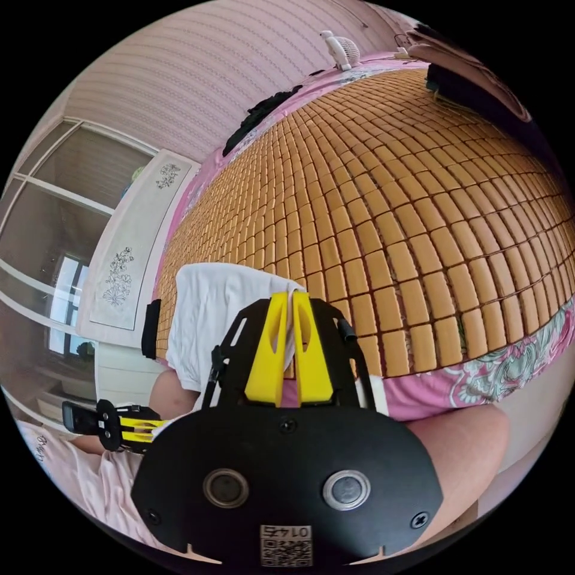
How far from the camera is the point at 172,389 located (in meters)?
0.429

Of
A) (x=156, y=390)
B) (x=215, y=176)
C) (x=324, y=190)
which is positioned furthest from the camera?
(x=215, y=176)

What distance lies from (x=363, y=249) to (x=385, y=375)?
133mm

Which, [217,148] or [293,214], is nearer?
[293,214]

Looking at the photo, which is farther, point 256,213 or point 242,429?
point 256,213

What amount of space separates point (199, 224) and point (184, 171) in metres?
1.434

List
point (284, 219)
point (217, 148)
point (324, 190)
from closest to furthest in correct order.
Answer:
point (324, 190) → point (284, 219) → point (217, 148)

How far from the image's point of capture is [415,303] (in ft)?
0.426

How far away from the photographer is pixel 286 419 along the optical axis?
0.046 metres

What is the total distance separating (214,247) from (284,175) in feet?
0.859

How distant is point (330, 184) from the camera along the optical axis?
229 millimetres

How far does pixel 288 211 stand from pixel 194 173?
1.890 m

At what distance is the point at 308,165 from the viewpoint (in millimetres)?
281

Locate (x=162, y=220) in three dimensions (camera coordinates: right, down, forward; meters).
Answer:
(-1.054, -0.613, 1.107)

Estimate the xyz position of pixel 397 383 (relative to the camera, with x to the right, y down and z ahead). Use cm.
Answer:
(10.3, 8.5, 12.6)

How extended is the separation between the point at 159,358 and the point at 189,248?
0.526 metres

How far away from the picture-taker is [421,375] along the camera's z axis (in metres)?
0.114

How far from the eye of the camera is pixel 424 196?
0.441ft

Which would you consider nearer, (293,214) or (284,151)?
(293,214)

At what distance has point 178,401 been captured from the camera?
1.327ft

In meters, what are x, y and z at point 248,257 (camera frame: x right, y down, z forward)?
(-0.074, -0.068, 0.311)

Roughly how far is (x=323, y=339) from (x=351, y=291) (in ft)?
0.358

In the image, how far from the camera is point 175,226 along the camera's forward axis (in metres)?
1.084
